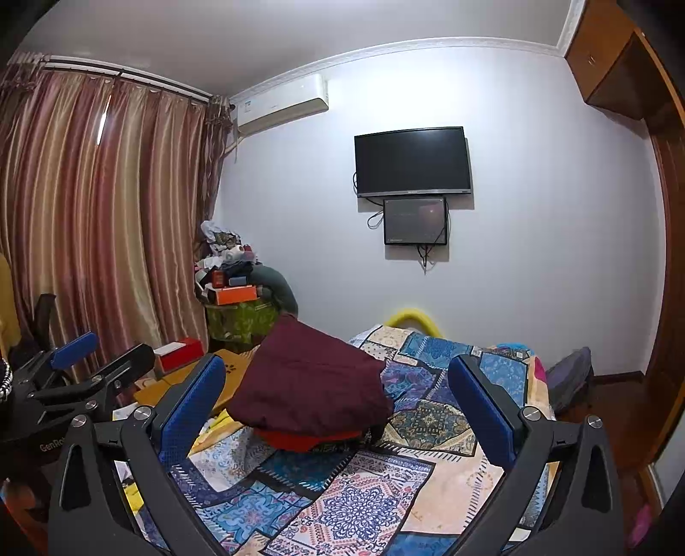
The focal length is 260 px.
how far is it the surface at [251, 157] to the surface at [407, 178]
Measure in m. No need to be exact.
1.3
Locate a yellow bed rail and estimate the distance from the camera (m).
[414, 316], 1.6 m
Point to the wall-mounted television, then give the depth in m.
[413, 161], 1.4 m
